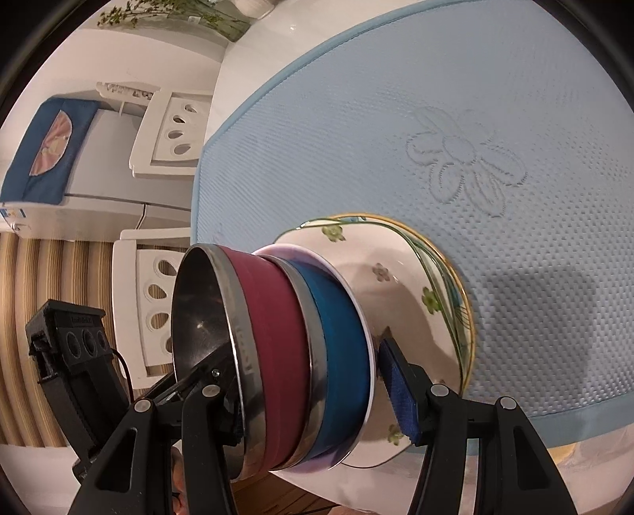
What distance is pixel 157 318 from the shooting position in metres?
0.427

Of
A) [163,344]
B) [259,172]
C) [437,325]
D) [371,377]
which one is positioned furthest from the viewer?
[163,344]

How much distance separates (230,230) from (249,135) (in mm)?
144

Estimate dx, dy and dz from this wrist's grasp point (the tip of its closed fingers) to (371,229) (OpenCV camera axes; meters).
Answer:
(0.031, -0.066, 0.011)

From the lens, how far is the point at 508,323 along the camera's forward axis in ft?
0.390

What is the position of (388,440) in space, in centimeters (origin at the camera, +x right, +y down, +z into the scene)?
(4.6, 10.4, 12.7)

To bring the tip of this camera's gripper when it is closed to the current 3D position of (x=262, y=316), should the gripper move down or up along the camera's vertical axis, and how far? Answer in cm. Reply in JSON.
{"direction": "up", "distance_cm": 2.4}

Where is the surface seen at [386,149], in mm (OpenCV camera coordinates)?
(57, -107, 174)

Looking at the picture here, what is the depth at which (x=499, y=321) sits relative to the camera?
123 mm

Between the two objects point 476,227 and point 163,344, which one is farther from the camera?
point 163,344

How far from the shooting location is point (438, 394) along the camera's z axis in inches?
2.84

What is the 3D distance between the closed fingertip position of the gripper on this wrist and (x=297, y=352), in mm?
50

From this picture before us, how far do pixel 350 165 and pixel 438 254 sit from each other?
0.115m

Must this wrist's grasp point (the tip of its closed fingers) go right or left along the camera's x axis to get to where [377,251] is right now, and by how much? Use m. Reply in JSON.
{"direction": "right", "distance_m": 0.034}

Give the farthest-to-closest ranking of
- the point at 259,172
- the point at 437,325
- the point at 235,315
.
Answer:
1. the point at 259,172
2. the point at 437,325
3. the point at 235,315

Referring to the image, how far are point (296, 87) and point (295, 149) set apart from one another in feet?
0.347

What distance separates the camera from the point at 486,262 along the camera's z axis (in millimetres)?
130

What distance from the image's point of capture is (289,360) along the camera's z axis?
0.078m

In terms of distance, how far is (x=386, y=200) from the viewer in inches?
6.96

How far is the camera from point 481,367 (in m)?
0.128

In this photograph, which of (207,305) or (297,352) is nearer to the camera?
(297,352)

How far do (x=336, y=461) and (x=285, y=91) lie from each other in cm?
38.1

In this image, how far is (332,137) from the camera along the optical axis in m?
0.209

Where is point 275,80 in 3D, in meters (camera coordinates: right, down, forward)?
(-0.062, -0.295, 0.269)

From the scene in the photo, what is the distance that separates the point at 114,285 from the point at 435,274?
539 mm

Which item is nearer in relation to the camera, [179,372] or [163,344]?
[179,372]

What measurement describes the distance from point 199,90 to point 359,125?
0.673 metres
